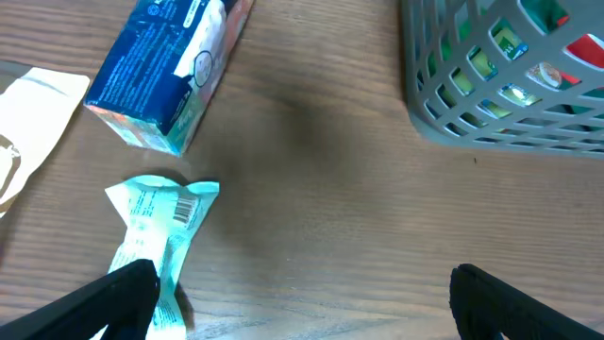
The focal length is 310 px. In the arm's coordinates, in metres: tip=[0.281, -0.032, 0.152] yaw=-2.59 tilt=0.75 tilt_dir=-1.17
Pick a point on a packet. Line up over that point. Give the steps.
Packet: at (42, 93)
Spot straight below the gripper: (273, 267)
Error right in the picture ≈ -0.195 m
Error up in the picture ≈ 0.134 m
Picture right, in the arm's axes = (cos(yaw), sin(yaw)) = (cos(-2.59), sin(-2.59)) = (-0.852, -0.524)
Picture up, in the arm's axes = (-sin(yaw), cos(yaw)) = (0.524, -0.852)
Move = error right × picture right + error up × picture up = -0.195 × (-0.852, -0.524) + 0.134 × (0.524, -0.852) = (0.236, -0.012) m
New position = tip + move = (0.281, -0.032) + (0.236, -0.012) = (0.517, -0.044) m
Length of the move = √(0.236² + (-0.012)²) = 0.236 m
Lined up to begin with (within 0.02 m)? 0.236 ≥ 0.02, so no
